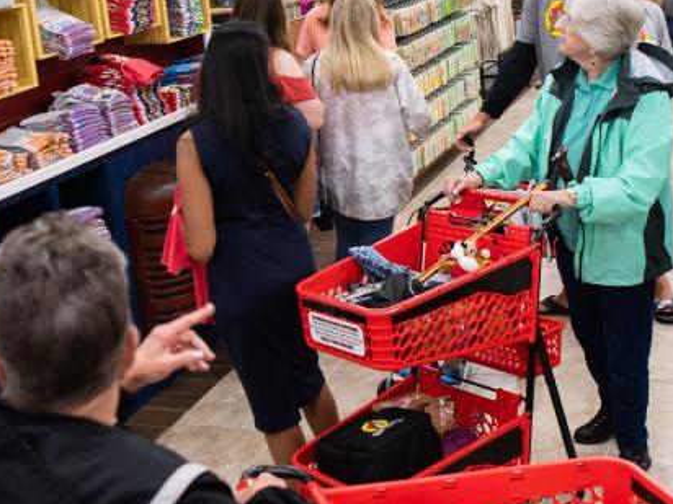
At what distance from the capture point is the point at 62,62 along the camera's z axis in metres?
5.36

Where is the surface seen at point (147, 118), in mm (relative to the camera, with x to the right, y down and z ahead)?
(-903, -640, 5494)

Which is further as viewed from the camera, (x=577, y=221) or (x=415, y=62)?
(x=415, y=62)

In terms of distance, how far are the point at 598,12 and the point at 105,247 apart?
2.24 m

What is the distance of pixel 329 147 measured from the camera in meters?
4.82

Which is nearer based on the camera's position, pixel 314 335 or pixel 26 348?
pixel 26 348

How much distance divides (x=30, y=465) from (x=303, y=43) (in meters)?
4.95

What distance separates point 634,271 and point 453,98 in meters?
5.85

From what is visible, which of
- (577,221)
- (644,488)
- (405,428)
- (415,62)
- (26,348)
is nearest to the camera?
(26,348)

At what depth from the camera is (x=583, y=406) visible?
4.68 metres

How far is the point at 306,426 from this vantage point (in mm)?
4714

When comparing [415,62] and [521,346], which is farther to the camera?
[415,62]

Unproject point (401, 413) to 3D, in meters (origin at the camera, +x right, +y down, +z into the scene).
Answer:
(0.17, 0.44, 3.16)

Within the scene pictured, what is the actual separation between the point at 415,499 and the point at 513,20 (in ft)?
32.5

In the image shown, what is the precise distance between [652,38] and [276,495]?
10.6ft

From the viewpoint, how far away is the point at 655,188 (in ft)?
11.3

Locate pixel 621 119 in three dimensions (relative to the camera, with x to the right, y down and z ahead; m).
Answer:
(0.83, -0.39, 3.49)

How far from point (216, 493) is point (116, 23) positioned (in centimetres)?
431

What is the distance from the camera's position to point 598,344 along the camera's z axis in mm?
3975

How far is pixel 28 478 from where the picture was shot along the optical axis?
4.74ft

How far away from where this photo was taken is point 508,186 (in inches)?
151

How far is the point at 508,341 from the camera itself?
323 centimetres

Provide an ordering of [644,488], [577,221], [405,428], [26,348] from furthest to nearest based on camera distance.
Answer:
[577,221] → [405,428] → [644,488] → [26,348]
